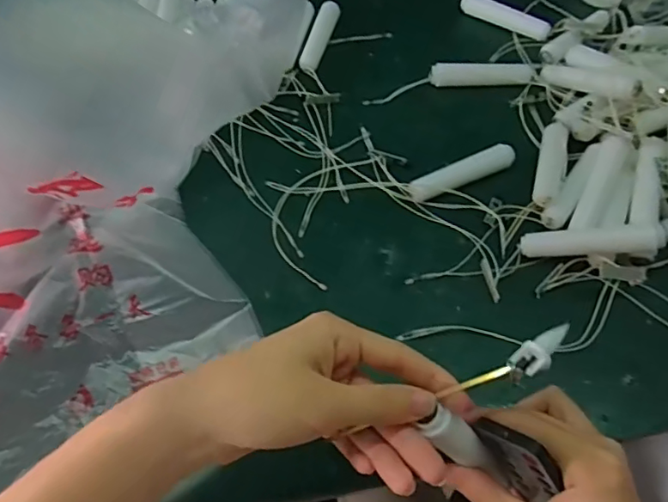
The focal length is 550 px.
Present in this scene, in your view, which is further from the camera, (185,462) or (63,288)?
(63,288)

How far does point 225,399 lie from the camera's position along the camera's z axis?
0.748ft

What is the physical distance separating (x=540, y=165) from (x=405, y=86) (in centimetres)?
14.2

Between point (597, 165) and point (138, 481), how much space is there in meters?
0.370

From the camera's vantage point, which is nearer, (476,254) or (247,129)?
(476,254)

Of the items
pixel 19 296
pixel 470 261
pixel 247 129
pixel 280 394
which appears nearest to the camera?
pixel 280 394

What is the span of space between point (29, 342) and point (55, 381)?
0.093ft

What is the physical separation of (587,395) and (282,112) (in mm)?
327

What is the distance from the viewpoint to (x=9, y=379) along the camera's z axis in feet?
1.066

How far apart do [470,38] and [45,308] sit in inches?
17.28

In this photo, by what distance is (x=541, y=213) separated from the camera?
1.342 feet

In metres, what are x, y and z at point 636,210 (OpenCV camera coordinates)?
(0.219, -0.030, 0.396)

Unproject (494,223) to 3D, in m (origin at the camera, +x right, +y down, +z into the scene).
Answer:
(0.121, -0.021, 0.410)

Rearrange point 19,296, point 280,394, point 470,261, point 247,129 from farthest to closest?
point 247,129, point 470,261, point 19,296, point 280,394

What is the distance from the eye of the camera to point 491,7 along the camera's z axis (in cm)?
53.8

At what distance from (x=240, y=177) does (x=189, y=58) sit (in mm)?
111

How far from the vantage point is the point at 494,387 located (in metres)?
0.355

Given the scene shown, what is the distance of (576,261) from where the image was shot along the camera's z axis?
39.1 centimetres

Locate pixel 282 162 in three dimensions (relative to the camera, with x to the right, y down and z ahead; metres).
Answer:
(-0.043, -0.072, 0.448)

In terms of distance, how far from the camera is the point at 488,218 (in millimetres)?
410

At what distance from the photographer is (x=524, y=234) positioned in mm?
398

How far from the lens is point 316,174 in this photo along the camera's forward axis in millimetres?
443
